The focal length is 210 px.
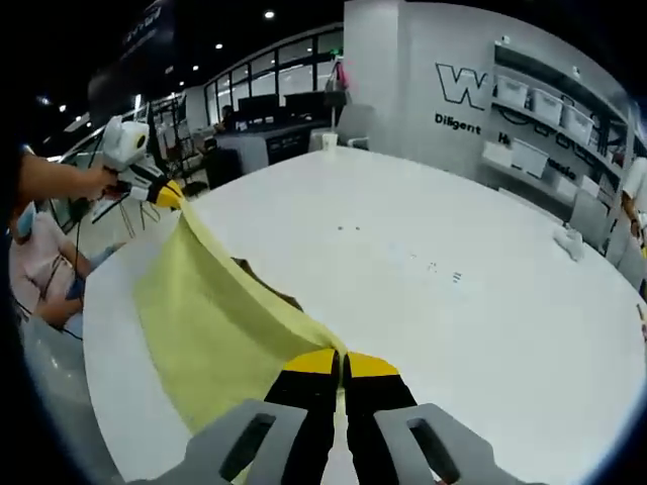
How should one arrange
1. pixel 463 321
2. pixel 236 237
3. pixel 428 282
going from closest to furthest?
1. pixel 463 321
2. pixel 428 282
3. pixel 236 237

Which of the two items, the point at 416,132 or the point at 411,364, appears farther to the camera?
the point at 416,132

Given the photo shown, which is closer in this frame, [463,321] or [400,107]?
[463,321]

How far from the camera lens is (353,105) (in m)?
1.912

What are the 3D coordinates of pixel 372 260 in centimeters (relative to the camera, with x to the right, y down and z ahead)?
(5.9, 1.2, 33.9)

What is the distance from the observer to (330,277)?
12.28 inches

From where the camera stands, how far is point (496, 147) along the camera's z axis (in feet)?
3.945

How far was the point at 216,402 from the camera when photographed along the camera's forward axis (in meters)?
0.145

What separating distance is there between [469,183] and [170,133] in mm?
5175

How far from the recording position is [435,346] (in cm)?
22.1

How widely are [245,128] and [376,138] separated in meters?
1.564

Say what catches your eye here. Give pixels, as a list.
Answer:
- seated person [40, 273]
- yellow garment [217, 323]

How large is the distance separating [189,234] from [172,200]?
0.096 m

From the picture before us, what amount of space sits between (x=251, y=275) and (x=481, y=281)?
372mm

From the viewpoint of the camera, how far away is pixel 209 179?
2.538 m

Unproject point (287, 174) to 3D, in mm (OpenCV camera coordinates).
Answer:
(-157, -259, 660)

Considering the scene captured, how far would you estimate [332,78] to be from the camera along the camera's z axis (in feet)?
6.013

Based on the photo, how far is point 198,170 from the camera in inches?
134.55
